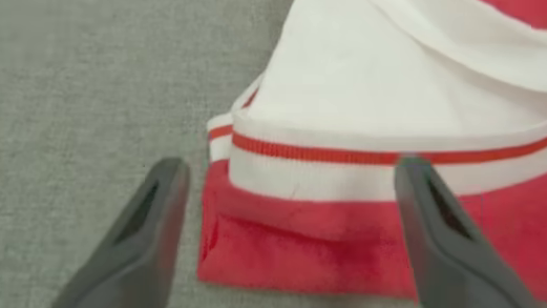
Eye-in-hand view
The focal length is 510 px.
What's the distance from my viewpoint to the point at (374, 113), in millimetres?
133 mm.
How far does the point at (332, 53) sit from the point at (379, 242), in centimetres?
5.3 cm.
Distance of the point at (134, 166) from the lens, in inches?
5.9 in.
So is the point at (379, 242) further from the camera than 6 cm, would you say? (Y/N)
Y.
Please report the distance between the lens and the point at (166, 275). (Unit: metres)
0.089 m.
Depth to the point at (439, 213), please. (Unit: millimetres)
90 mm.
